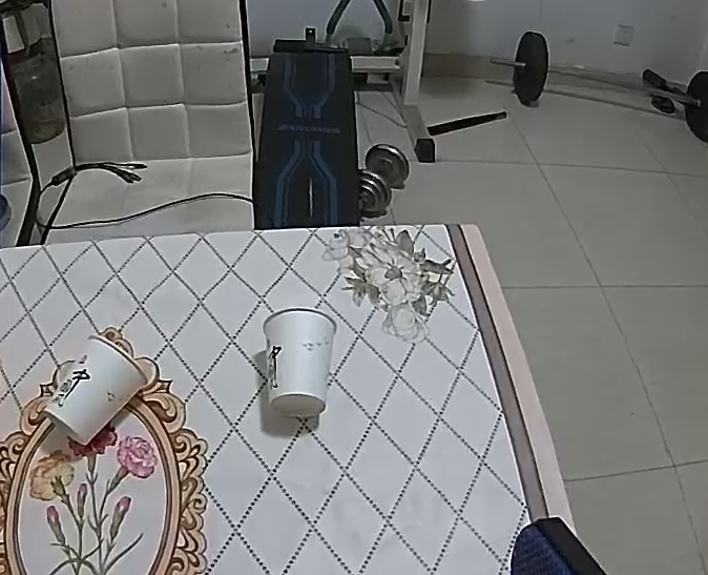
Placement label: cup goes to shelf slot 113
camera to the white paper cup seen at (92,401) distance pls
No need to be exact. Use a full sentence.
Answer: The estimated depth of the white paper cup seen at (92,401) from the camera is 22 inches.
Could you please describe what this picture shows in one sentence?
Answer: Two white paper cups rest on a table with a diamond-patterned floral cloth, with a pale padded chair, a workout bench and some weights on the tiled floor behind it.
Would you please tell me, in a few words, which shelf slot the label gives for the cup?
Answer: Shelf slot 113
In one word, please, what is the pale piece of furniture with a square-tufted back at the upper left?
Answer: Chair
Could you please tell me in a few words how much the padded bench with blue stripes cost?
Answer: Sorry, the photo can't tell.
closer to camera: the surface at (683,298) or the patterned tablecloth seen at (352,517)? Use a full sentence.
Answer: Comparing the surface at (683,298) and the patterned tablecloth seen at (352,517), the smaller distance from the camera belongs to the patterned tablecloth seen at (352,517).
